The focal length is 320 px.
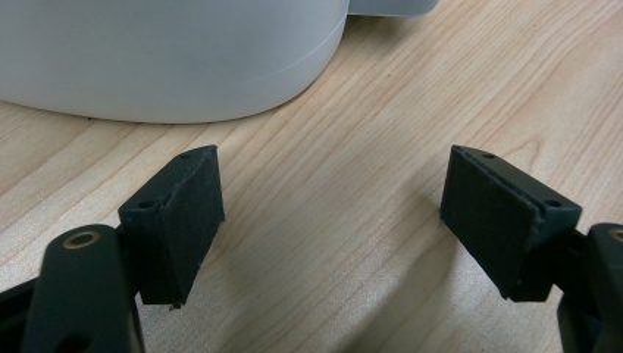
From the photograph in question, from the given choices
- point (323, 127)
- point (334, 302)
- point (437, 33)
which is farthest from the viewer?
point (437, 33)

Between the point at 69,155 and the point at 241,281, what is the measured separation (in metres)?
0.076

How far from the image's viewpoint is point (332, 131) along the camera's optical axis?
0.115 m

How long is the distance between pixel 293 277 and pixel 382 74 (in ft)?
0.279

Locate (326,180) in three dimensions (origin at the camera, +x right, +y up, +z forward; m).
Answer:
(0.006, -0.001, 0.107)

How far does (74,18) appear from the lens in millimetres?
76

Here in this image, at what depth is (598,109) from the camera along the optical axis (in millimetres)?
121

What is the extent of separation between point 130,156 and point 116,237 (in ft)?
0.177

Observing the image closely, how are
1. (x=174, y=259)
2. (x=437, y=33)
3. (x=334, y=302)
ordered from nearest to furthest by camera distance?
(x=174, y=259), (x=334, y=302), (x=437, y=33)

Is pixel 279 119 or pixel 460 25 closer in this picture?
pixel 279 119

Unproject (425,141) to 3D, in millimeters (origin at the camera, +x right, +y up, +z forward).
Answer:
(41, 12, 114)

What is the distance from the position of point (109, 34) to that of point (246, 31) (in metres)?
0.034

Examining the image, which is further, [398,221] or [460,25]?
[460,25]

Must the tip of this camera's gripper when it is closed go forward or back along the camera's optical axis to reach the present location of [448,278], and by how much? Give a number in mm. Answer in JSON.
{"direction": "back", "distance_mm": 19}

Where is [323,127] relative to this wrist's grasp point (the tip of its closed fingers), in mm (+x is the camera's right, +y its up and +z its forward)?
(-6, 24, 3)

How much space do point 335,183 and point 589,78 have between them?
115 mm

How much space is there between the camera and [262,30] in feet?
0.278

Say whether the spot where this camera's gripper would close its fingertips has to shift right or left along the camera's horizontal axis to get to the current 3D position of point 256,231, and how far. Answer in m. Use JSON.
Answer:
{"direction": "left", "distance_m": 0.027}

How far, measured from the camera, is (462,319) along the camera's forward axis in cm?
8.9

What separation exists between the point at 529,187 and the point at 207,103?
0.295 feet

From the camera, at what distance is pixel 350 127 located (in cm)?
11.6

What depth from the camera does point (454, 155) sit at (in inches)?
3.26

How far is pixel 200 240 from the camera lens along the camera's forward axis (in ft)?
0.264

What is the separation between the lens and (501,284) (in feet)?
0.218

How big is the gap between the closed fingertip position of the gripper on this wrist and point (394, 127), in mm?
32

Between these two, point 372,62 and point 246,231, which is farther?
point 372,62

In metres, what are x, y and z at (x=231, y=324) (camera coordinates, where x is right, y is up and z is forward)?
(-0.022, -0.041, 0.088)
